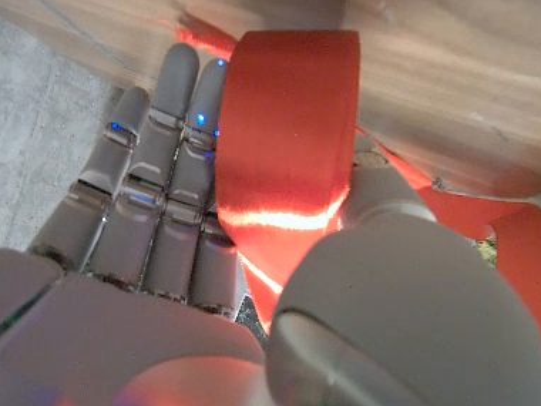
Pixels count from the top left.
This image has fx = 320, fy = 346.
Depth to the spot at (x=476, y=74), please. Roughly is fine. 16 centimetres
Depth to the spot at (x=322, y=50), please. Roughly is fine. 10 centimetres
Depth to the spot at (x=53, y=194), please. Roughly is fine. 65 centimetres
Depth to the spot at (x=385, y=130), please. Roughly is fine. 28 centimetres
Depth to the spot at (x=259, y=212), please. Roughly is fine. 10 centimetres
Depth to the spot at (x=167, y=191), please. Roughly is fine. 11 centimetres
